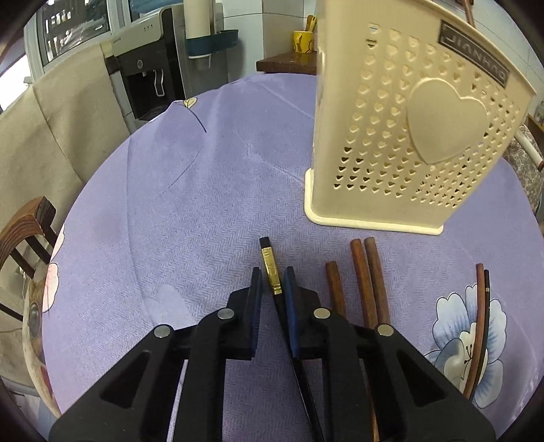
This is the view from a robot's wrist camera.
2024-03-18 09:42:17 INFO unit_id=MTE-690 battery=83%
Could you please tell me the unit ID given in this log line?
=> The unit ID is MTE-690.
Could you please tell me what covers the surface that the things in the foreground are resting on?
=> They are resting on a purple cloth with some floral decoration.
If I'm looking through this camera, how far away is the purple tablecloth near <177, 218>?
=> 156 mm.
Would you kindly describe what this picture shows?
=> Dark gripper fingers reach over a purple cloth on which there are several thin brown sticks, a thin black stick with a pale yellow band, and a cream perforated container with a heart shape on it.
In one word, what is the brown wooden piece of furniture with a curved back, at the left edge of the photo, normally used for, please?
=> Sitting
